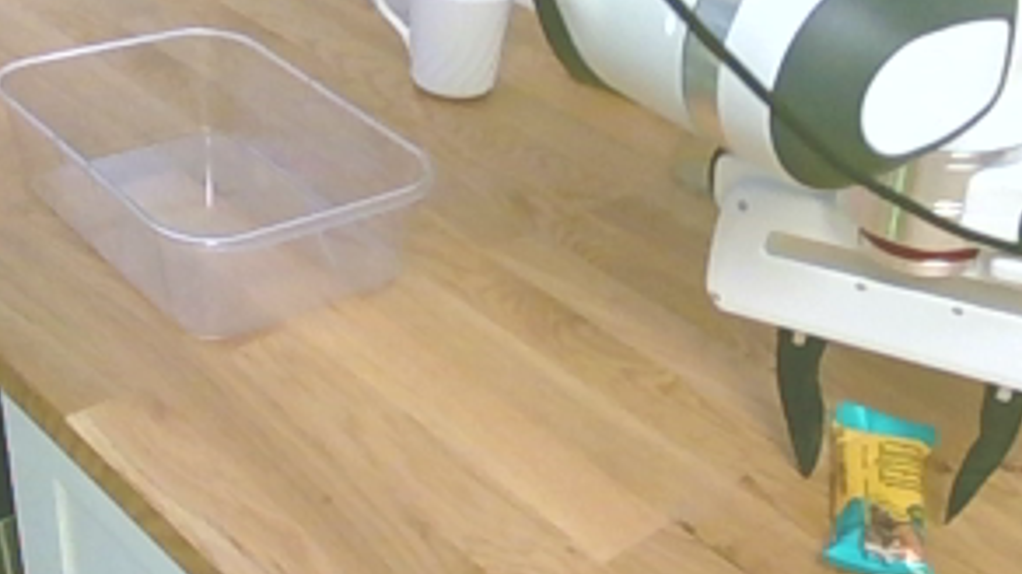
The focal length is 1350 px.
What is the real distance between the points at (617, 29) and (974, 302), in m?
0.209
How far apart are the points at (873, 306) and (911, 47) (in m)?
0.192
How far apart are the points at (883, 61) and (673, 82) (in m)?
0.082
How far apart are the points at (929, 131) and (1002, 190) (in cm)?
7.9
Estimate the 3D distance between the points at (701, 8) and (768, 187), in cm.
15.7
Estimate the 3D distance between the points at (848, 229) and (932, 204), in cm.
6.0
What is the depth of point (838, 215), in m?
0.610
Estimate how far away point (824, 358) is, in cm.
68.1
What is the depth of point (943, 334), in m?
0.615
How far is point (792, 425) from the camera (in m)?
0.704
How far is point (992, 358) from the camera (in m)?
0.608
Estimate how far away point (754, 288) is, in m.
0.658
